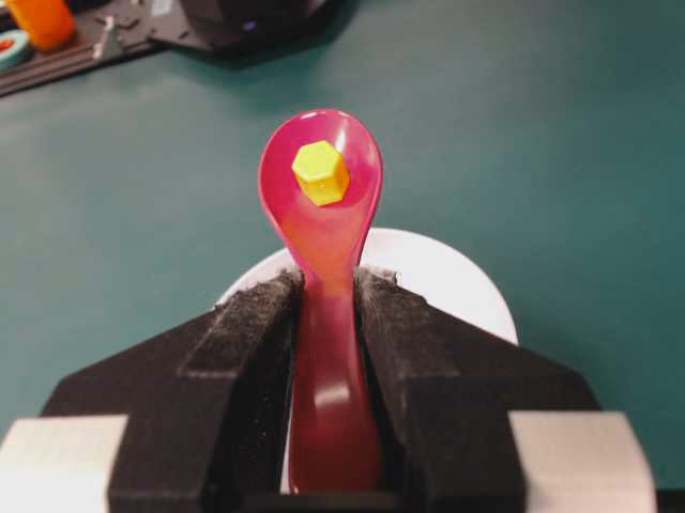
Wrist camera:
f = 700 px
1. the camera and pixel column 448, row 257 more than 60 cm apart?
No.
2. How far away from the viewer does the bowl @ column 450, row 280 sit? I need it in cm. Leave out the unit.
35.1
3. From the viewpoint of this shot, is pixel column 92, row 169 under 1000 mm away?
Yes.
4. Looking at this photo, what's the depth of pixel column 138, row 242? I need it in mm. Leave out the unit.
494
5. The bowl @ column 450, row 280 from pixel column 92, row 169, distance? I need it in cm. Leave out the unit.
34.3
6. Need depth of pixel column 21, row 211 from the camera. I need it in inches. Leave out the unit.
21.5
